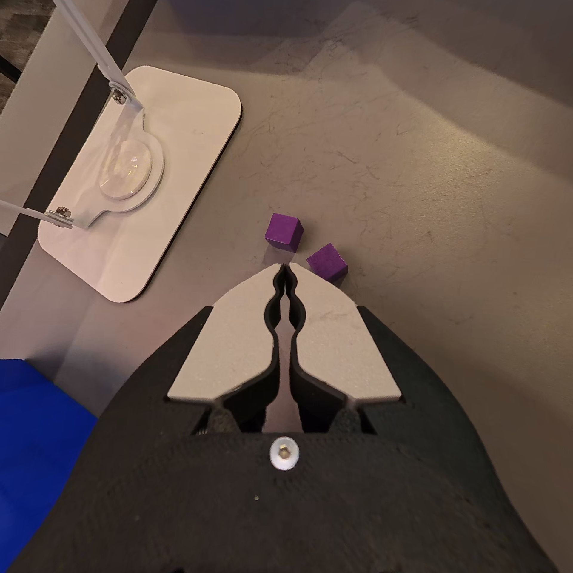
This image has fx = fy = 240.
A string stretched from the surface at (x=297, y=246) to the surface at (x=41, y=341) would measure 27cm.
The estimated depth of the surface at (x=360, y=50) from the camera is 20cm.
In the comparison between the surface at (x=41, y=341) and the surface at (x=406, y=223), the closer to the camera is the surface at (x=406, y=223).
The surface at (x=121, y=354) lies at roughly 21cm from the camera.
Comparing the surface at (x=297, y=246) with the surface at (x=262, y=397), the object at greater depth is the surface at (x=297, y=246).
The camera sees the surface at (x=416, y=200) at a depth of 17cm.
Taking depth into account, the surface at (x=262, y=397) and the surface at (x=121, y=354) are 20cm apart.
